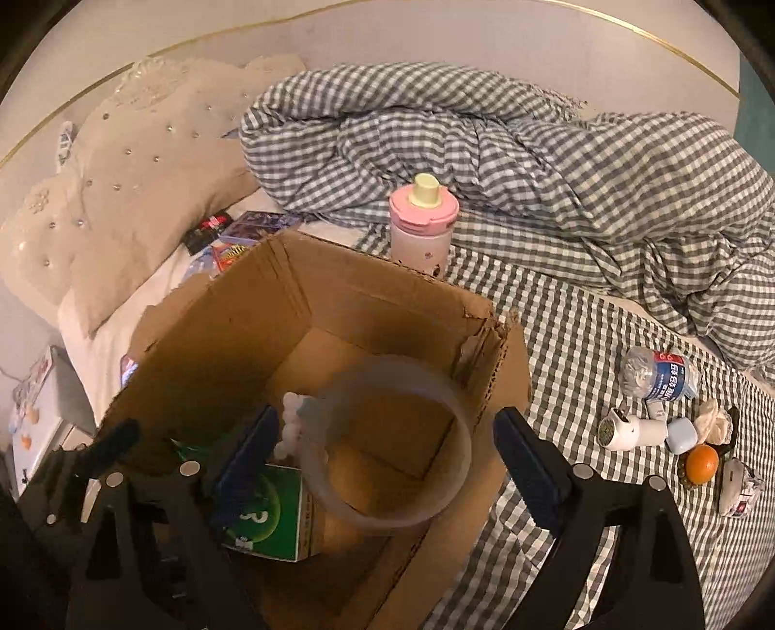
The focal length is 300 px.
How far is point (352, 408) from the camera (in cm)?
29.9
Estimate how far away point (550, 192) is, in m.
0.309
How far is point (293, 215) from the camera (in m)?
0.532
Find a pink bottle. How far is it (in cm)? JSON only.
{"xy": [424, 211], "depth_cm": 31.3}
